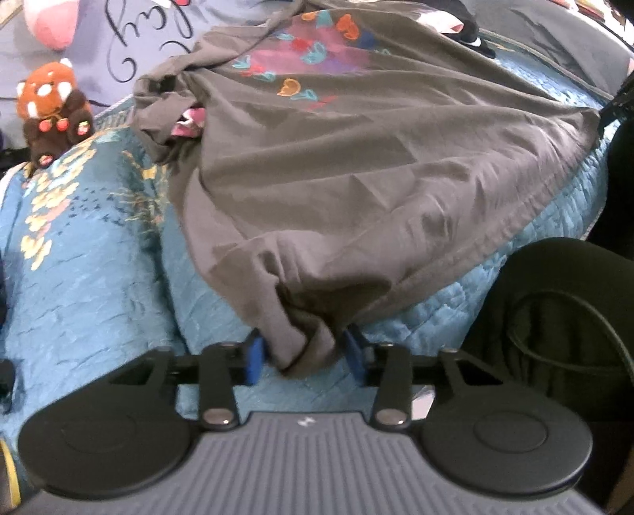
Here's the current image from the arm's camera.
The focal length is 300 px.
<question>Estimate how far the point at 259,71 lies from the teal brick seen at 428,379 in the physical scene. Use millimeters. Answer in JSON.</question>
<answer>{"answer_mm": null}</answer>
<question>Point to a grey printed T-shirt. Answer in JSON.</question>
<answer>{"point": [356, 167]}</answer>
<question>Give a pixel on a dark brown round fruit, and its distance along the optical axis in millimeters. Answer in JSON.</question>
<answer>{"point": null, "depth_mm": null}</answer>
